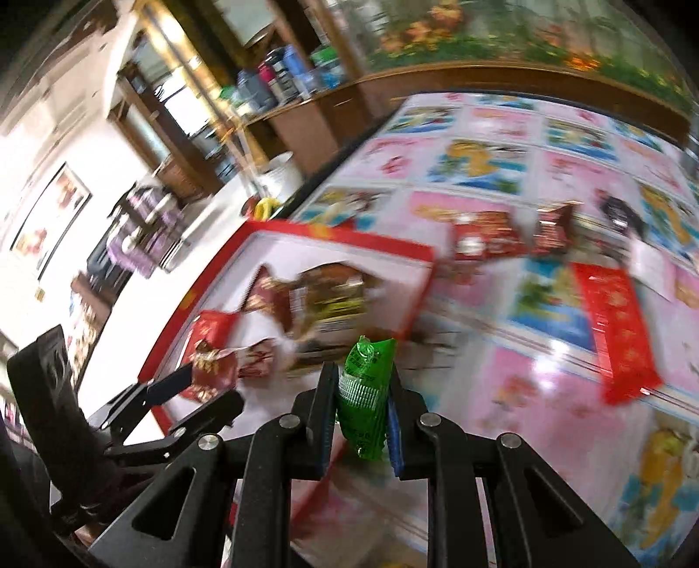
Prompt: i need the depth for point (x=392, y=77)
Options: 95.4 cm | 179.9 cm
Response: 95.4 cm

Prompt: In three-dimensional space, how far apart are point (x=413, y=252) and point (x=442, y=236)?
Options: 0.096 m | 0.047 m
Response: 0.047 m

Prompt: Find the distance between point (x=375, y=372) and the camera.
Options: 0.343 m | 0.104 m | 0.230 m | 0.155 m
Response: 0.104 m

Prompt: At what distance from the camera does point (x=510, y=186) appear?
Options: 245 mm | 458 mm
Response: 245 mm

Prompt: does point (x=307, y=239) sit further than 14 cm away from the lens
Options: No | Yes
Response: Yes

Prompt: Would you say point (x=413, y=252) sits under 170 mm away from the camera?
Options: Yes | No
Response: No

